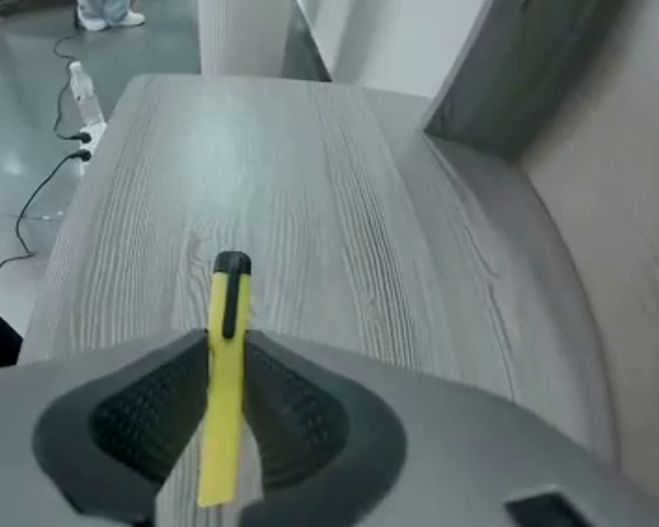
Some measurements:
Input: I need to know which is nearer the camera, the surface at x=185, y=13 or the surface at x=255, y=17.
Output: surface at x=255, y=17
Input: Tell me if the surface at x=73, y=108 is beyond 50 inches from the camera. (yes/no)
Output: No
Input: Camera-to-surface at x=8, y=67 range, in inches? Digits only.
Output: 21.0
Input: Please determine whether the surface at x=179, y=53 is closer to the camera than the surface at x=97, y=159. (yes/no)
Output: No
